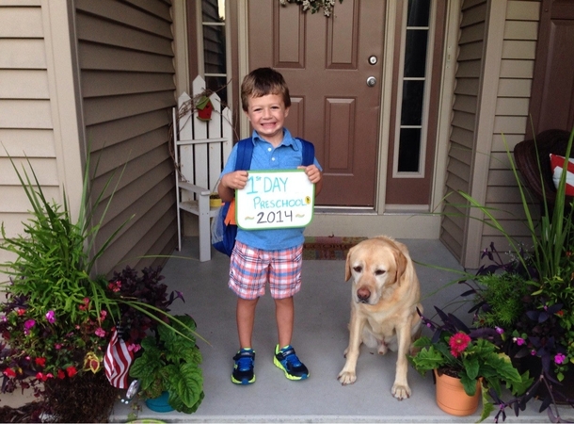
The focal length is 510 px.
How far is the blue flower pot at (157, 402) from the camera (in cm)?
198.9
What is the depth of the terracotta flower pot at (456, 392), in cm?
197.7
